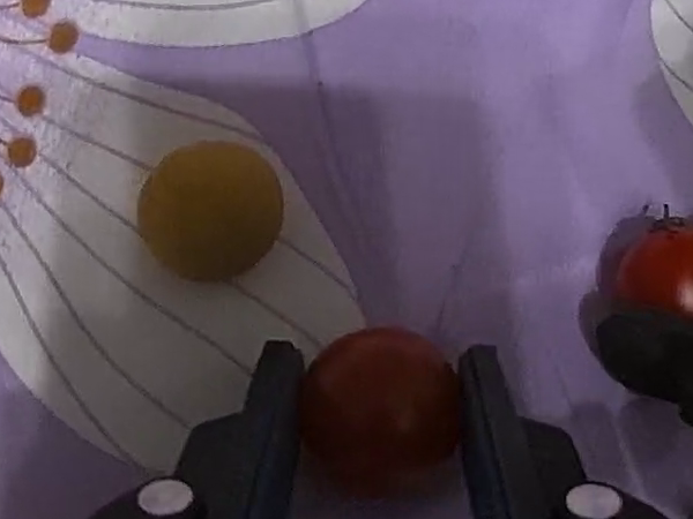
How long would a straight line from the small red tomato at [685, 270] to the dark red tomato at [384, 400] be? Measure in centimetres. 6.5 centimetres
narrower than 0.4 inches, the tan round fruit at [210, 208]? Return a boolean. False
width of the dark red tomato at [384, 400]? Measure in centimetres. 2.6 centimetres
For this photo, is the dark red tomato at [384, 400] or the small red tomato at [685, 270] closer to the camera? The dark red tomato
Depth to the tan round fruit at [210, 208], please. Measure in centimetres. 12.0 centimetres
